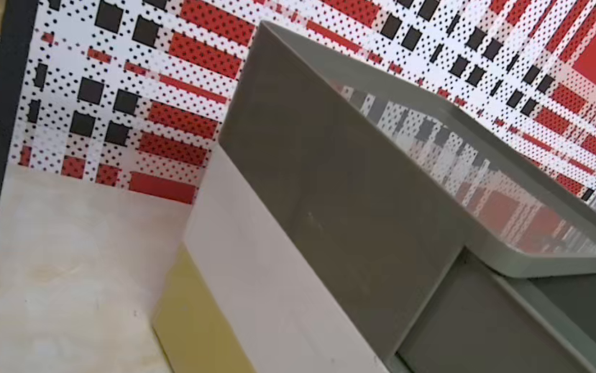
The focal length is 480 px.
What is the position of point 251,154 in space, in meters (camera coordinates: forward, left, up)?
(0.279, 0.024, 0.015)

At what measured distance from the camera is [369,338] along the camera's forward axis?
0.206 meters

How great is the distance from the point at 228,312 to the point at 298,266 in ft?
0.226

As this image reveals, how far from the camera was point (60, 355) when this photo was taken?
0.313 m

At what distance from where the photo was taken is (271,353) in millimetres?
257

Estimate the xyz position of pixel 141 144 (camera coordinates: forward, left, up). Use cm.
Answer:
(52.8, 15.6, 3.6)

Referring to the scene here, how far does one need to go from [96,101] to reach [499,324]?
0.437 meters

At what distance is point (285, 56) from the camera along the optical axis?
262mm

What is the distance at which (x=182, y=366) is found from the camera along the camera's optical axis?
0.325 m

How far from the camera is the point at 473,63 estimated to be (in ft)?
1.957

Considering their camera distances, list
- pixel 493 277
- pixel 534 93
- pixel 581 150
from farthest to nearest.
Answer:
pixel 581 150 > pixel 534 93 > pixel 493 277

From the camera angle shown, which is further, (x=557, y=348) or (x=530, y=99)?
(x=530, y=99)

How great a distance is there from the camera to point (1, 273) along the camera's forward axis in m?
0.351

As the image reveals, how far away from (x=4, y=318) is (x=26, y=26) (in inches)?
6.89

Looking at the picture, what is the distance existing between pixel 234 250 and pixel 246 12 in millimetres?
279

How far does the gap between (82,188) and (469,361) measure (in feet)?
1.327

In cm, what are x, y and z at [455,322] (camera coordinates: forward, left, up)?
(17.8, -6.2, -5.0)

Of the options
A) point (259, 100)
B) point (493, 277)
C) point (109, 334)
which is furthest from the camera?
point (109, 334)

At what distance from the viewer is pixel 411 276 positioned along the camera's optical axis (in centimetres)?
19.2

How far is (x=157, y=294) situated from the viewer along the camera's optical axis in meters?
0.396

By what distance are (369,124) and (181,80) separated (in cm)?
33.4

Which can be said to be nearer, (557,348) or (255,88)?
(557,348)

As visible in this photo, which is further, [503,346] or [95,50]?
[95,50]
